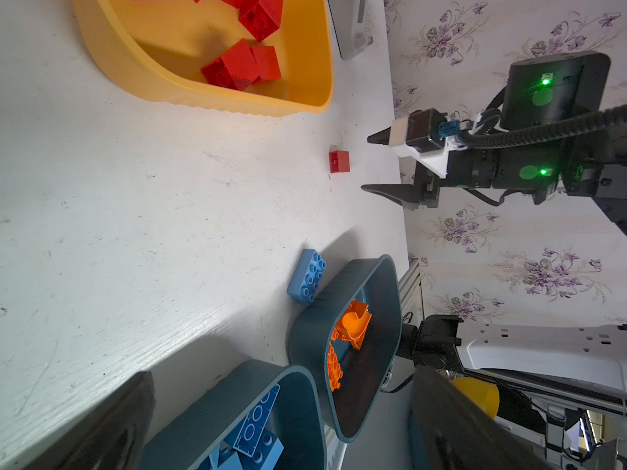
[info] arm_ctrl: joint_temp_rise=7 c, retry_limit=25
Question: distance camera point x=22, y=306
Tell me briefly.
Answer: About 14.3 cm from the camera.

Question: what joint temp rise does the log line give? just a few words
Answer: 7 c

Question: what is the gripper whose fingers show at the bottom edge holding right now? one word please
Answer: nothing

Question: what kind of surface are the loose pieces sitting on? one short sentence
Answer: they're on a scuffed white tabletop.

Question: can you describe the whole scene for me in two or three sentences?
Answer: a scuffed white surface has a yellow bin of red blocks and two dark blue-grey bins, one with blue bricks and one with orange pieces. a small red block and a blue brick sit loose on the surface. a black robot arm with green lights reaches in from the right, in front of floral wallpaper.

